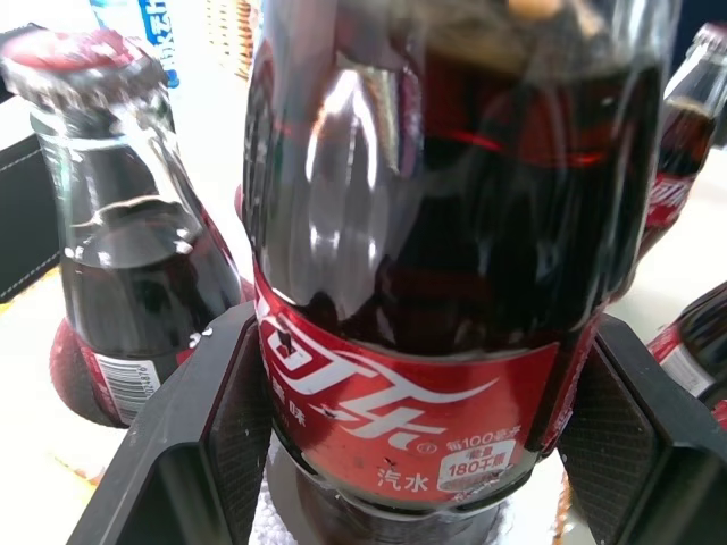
- What distance is the spot at (77,98) from the camera at?
Options: 404 millimetres | 827 millimetres | 96 millimetres | 197 millimetres
- 96 millimetres
- depth of the spot at (115,126)
Options: 104 millimetres | 53 millimetres
- 104 millimetres
- With the spot at (253,418) as zero, what's the depth of the spot at (682,100)?
Options: 326 millimetres | 170 millimetres
- 170 millimetres
